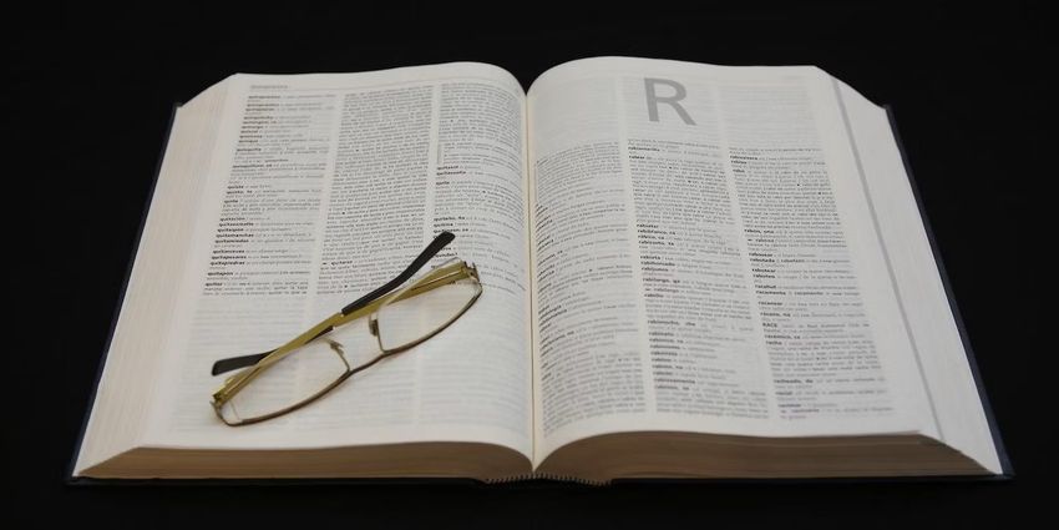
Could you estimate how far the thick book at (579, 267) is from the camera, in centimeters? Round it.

Close to 62 centimeters.

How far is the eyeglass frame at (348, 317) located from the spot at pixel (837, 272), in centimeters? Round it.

They're about 23 centimeters apart.

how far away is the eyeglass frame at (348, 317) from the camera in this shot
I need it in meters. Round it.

Around 0.60 meters.

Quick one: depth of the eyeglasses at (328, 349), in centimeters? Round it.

60 centimeters, roughly.

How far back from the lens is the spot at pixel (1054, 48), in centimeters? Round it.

The camera is 75 centimeters from the spot at pixel (1054, 48).

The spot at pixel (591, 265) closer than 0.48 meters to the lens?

nope

